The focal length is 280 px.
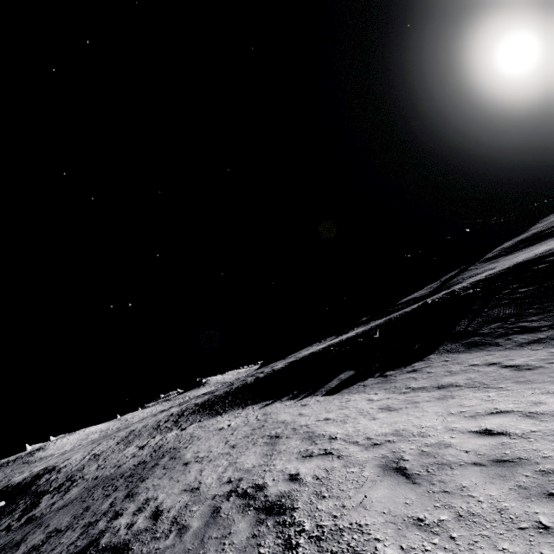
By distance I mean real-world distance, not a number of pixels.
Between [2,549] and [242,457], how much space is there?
11498 millimetres

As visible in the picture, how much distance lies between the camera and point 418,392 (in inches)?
377

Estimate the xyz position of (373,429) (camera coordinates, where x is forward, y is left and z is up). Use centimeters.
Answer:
(754, -263, -416)

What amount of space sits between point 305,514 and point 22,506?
932 inches

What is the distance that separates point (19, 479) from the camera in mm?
29797

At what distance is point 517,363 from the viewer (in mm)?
8664

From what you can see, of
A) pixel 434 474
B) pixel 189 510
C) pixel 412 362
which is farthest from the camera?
pixel 412 362

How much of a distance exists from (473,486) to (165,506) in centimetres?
777

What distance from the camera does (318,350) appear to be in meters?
25.6

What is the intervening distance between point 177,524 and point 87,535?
422 cm

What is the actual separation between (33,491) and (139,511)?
20.8 m

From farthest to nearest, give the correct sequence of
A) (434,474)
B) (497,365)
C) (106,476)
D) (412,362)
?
1. (106,476)
2. (412,362)
3. (497,365)
4. (434,474)

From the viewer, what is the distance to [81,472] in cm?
2072

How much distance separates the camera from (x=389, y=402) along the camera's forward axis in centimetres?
964

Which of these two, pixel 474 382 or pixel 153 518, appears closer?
pixel 153 518

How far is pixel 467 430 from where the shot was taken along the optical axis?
5.70m

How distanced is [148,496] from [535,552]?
415 inches

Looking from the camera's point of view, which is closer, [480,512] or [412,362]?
[480,512]

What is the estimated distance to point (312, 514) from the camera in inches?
187

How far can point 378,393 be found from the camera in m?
11.3

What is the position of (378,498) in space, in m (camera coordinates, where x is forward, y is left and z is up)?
(4.54, -1.67, -3.62)

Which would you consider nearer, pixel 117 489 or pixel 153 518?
pixel 153 518

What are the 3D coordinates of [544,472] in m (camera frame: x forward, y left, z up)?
(3.79, -3.66, -2.67)
